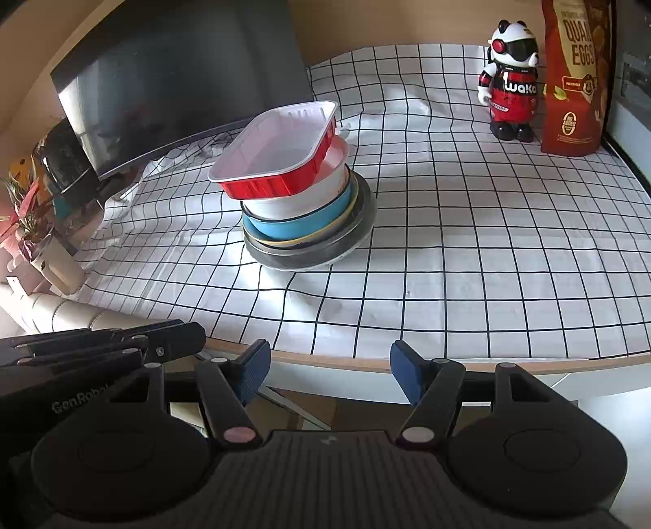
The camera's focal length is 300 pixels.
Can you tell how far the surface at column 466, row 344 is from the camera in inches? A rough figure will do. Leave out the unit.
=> 12
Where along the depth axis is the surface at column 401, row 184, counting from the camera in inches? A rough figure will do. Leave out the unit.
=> 18
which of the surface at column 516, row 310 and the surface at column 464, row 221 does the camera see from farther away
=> surface at column 464, row 221
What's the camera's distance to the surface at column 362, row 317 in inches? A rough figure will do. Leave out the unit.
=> 14
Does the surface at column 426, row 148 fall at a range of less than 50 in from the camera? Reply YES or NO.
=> YES
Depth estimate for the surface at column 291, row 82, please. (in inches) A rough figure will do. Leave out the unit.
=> 19
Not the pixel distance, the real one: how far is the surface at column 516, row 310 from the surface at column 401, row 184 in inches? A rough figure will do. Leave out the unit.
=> 10
